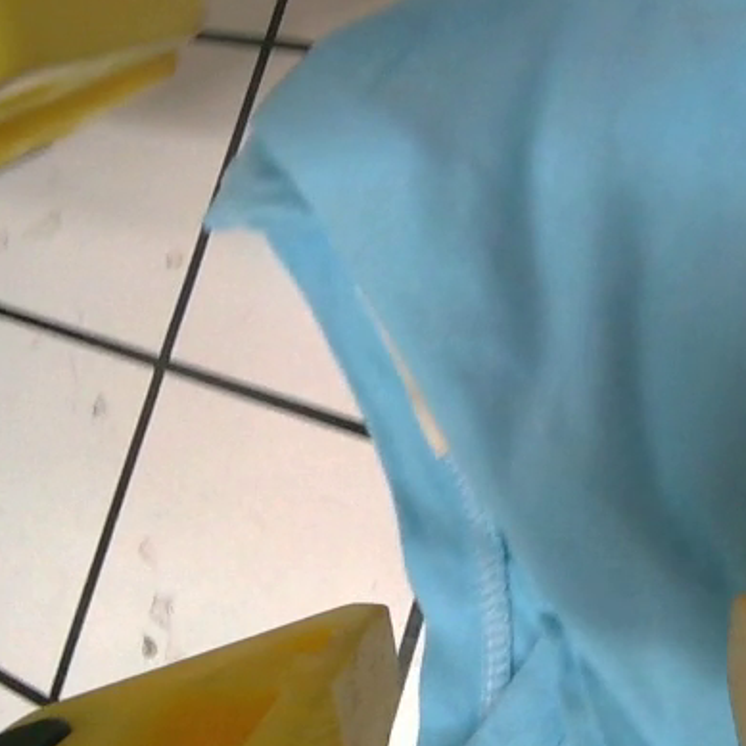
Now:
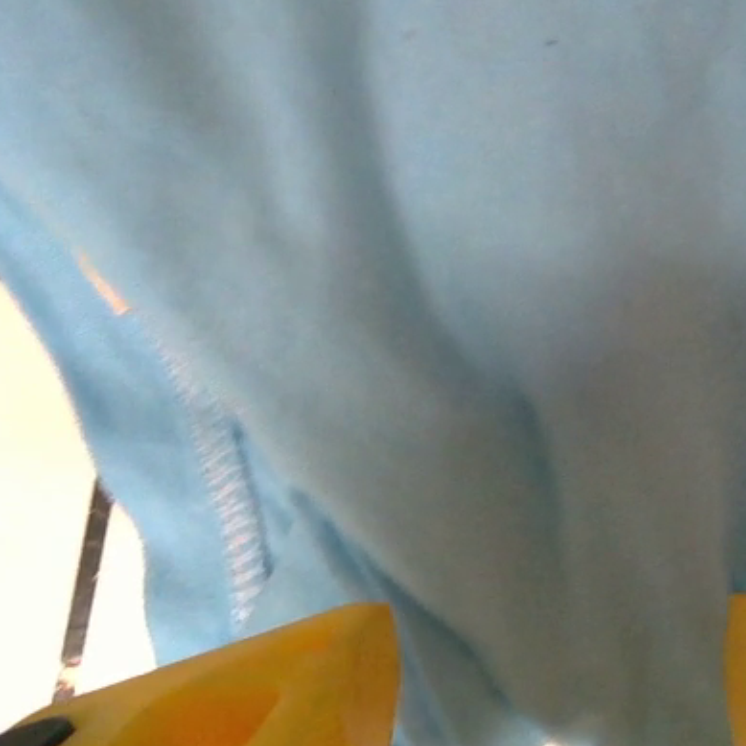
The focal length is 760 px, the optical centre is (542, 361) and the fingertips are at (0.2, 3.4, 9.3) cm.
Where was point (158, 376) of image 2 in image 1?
[457, 505]
